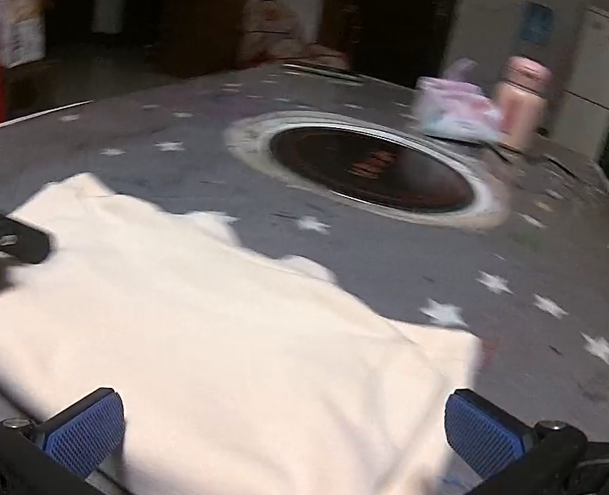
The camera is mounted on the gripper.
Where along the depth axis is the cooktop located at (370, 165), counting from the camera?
53.6 cm from the camera.

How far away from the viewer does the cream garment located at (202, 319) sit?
Depth: 21.7 cm.

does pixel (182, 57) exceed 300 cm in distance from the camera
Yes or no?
yes

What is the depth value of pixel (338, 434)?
Around 16.9 cm.

